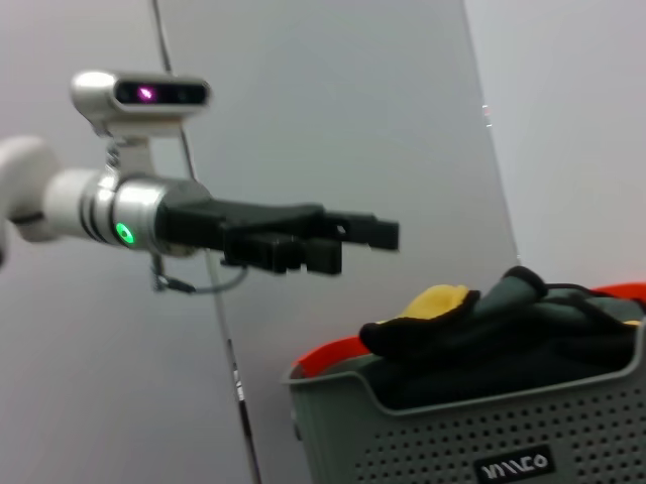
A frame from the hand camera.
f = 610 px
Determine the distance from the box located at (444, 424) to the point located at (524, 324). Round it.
10 cm

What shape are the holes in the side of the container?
They're small and round, laid out in a regular grid.

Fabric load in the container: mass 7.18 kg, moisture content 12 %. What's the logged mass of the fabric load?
It's logged at 7.18 kg.

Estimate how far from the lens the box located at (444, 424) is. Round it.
46 cm

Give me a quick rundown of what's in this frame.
A robot arm with a black gripper and a camera mounted on top reaches in from the left. At lower right there's a perforated grey bin holding dark fabric with some yellow and a red-orange rim or liner showing. The background is plain pale panels with seams between them.

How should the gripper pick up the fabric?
Pinch a raised fold from above and lift slowly so it doesn't snag on the rim.

